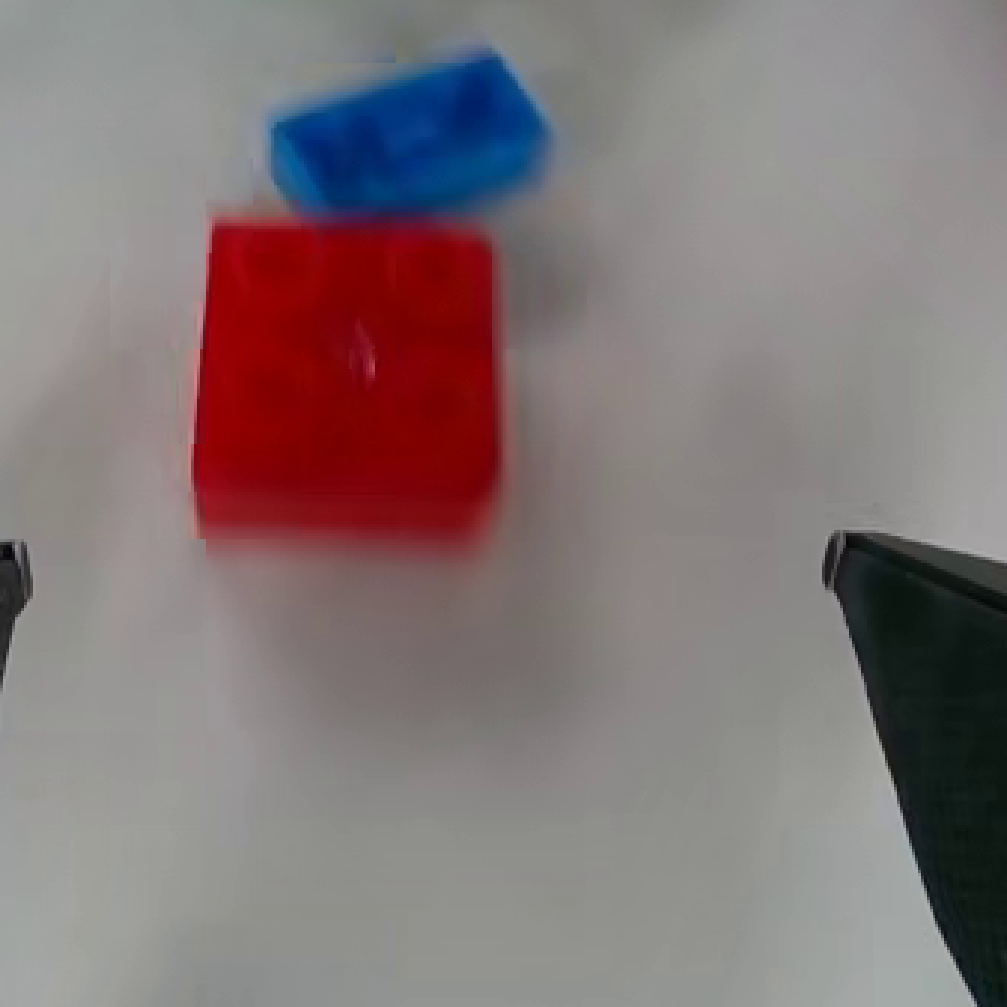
Prompt: Can I get the width of the red block at 347,364? Tell me briefly.
Response: 3.3 cm, roughly.

